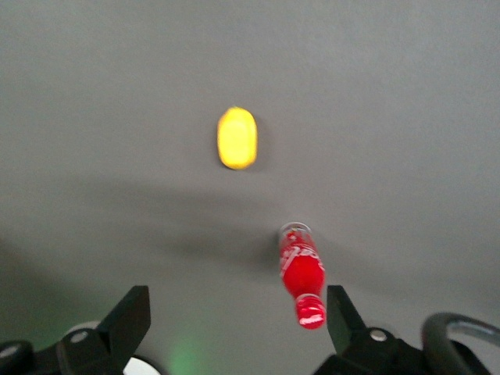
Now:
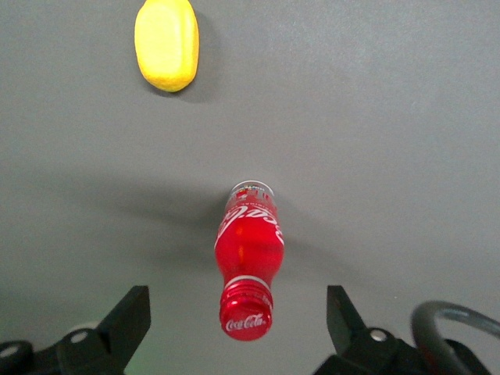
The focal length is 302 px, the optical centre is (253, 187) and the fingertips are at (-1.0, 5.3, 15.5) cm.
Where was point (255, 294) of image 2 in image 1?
[315, 303]
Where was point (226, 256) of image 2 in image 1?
[292, 281]
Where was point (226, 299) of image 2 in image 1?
[299, 307]
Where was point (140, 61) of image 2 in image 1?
[221, 154]
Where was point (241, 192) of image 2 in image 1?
[290, 233]
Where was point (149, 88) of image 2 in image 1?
[222, 165]
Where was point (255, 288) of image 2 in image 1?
[314, 300]
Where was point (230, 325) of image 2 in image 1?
[302, 320]
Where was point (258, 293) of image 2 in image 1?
[316, 303]
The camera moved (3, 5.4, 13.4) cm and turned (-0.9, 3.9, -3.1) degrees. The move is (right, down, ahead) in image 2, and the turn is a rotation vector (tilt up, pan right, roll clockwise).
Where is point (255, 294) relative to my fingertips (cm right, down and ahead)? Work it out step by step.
In image 1: (315, 303)
Lens distortion: small
Corrected for the turn = (315, 303) rotated by (0.9, -3.9, 3.1) degrees = (287, 299)
Disparity in x = 287 - 255 = 32 px
Pixels from centre = 287 - 253 = 34 px
Depth = (focal length · move right - pixels from centre · move ahead) / disparity = (302 · 3 - 34 · 13.4) / 32 = (906 - 455.6) / 32 = 450.4 / 32 = 14.1 cm
Right of the camera = (x - centre x) · depth / focal length = (255 - 253) · 14.1 / 302 = 0.1 cm
Down from the camera = (y - centre y) · depth / focal length = (294 - 187) · 14.1 / 302 = 5.0 cm
From the fingertips = (right, down, depth) - fingertips = (0.1, 5.0, 14.1) - (-1.0, 5.3, 15.5) = (1.1, -0.3, -1.4) cm
Would closing now pinch that exact spot? yes
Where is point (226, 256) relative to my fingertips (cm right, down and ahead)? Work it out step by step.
In image 1: (292, 281)
Lens distortion: small
Corrected for the turn = (292, 281) rotated by (0.9, -3.9, 3.1) degrees = (266, 277)
Disparity in x = 266 - 226 = 40 px
Pixels from centre = 266 - 253 = 13 px
Depth = (focal length · move right - pixels from centre · move ahead) / disparity = (302 · 3 - 13 · 13.4) / 40 = (906 - 174.2) / 40 = 731.8 / 40 = 18.3 cm
Right of the camera = (x - centre x) · depth / focal length = (226 - 253) · 18.3 / 302 = -1.6 cm
Down from the camera = (y - centre y) · depth / focal length = (256 - 187) · 18.3 / 302 = 4.2 cm
From the fingertips = (right, down, depth) - fingertips = (-1.6, 4.2, 18.3) - (-1.0, 5.3, 15.5) = (-0.6, -1.1, 2.8) cm
Would closing now pinch that exact spot? no
